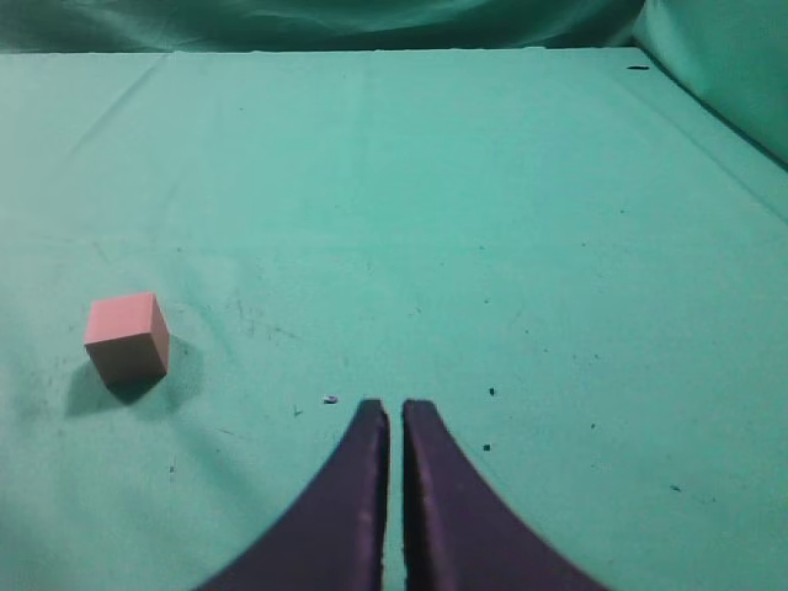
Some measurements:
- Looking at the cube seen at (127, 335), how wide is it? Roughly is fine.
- 39mm
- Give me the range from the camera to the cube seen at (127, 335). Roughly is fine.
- 281mm
